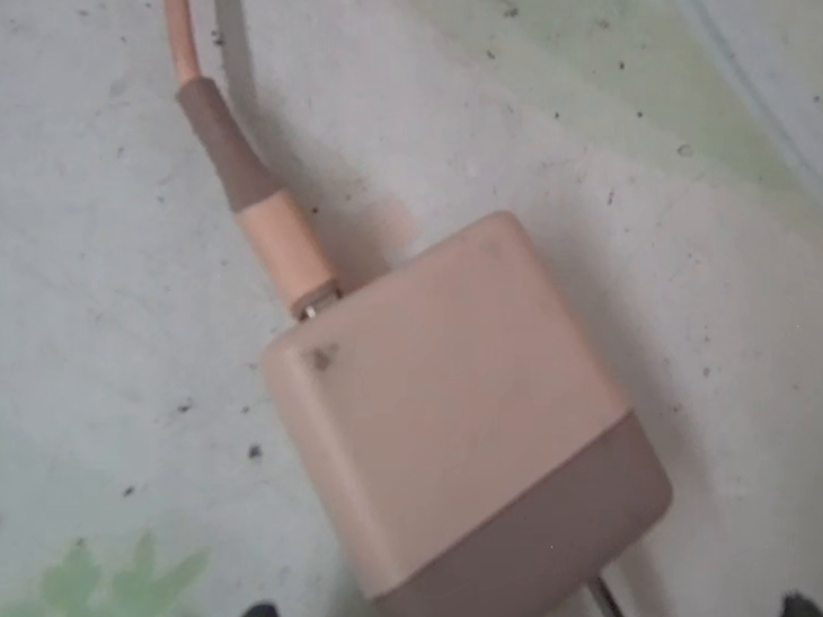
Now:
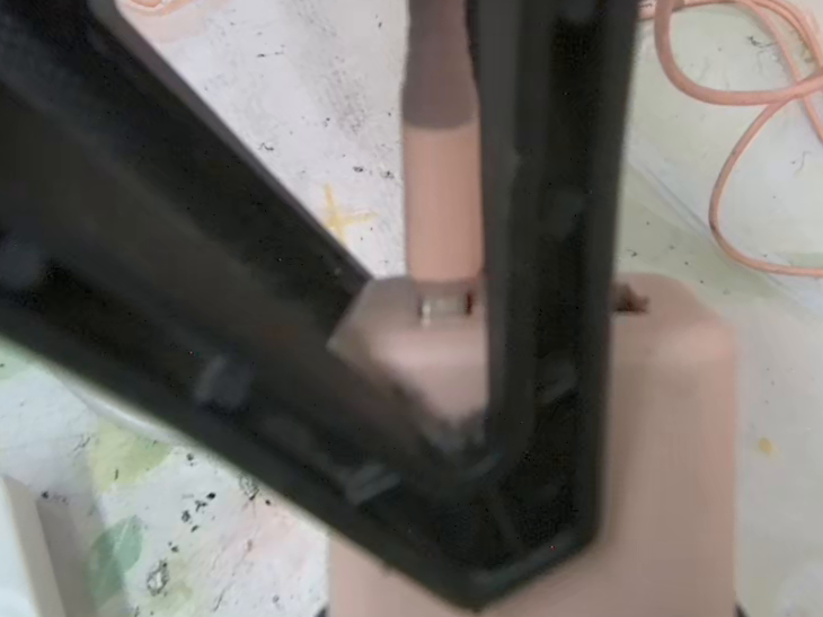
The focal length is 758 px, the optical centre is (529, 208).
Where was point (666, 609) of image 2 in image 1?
moved
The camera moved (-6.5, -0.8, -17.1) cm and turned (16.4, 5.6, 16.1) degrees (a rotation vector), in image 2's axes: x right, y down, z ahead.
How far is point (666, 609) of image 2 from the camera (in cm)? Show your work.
In image 1: it moved, so can't triangulate
Depth ≈ 7.5 cm
